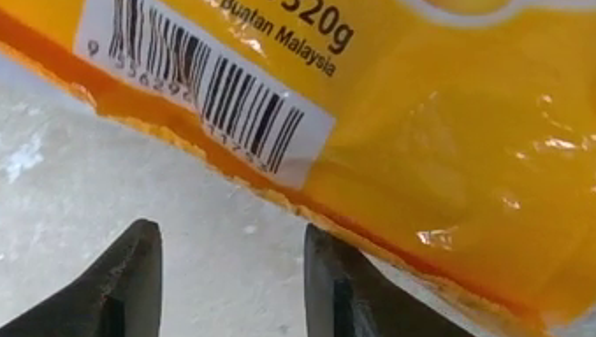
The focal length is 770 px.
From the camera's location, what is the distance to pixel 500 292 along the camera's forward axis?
0.396ft

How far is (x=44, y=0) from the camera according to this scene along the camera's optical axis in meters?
0.118

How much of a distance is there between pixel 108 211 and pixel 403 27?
0.155 meters

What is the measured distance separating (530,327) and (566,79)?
4.0 cm

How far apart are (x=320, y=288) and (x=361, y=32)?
4.1 centimetres

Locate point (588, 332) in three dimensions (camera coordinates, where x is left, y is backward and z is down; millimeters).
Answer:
(-82, -223, 47)

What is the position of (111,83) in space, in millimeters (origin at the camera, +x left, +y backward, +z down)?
(31, -125, -14)

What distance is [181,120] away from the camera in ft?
0.412

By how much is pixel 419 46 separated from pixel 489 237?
0.031 m

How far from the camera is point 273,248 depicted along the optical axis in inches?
9.21

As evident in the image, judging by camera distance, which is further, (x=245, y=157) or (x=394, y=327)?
(x=245, y=157)

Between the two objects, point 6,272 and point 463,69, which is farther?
point 6,272

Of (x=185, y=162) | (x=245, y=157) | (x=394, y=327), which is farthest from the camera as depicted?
(x=185, y=162)

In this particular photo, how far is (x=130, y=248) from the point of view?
124 millimetres

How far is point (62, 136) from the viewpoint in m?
0.242

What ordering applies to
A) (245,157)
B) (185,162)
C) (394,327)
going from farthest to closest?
(185,162), (245,157), (394,327)

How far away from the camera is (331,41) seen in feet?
0.356

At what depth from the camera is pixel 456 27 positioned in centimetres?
10.8

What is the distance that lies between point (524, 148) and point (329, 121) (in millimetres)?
28

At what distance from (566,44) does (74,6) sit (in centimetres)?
7.3

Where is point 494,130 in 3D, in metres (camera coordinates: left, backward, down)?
(-0.028, -0.110, -0.005)

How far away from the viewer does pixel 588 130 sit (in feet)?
0.359
